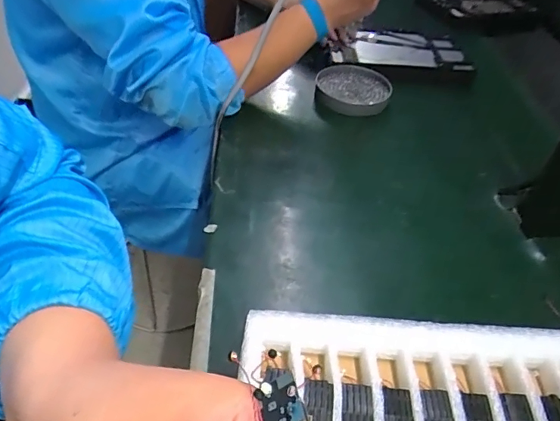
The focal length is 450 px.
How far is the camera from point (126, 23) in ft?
1.76

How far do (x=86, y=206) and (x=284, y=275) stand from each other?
0.20 m

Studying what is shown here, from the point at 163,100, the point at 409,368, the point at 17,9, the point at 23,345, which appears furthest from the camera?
the point at 17,9

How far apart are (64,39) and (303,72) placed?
0.37 m

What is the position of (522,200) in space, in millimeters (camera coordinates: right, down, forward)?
(290, -12, 533)

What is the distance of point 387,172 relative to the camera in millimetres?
550

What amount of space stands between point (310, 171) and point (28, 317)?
40.0 cm

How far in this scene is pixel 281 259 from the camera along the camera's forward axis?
45.2cm

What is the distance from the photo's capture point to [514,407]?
279 mm

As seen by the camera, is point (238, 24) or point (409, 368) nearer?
point (409, 368)

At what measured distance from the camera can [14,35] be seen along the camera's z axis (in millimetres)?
693

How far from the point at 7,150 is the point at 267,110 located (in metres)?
0.44

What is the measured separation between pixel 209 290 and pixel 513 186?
0.39 metres

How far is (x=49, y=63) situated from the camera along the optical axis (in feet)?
2.31

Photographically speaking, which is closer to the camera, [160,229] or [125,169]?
[125,169]

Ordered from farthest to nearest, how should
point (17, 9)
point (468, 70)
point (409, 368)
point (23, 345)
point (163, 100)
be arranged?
point (468, 70) > point (17, 9) > point (163, 100) > point (409, 368) > point (23, 345)

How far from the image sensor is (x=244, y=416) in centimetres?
17.8

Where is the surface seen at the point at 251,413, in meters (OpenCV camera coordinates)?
(-0.011, 0.081, 0.179)

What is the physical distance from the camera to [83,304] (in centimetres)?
24.0

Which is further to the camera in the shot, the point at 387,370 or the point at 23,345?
the point at 387,370

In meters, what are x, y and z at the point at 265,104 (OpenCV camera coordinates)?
(-0.023, -0.162, 0.684)

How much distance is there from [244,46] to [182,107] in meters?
0.13

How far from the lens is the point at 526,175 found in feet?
1.77
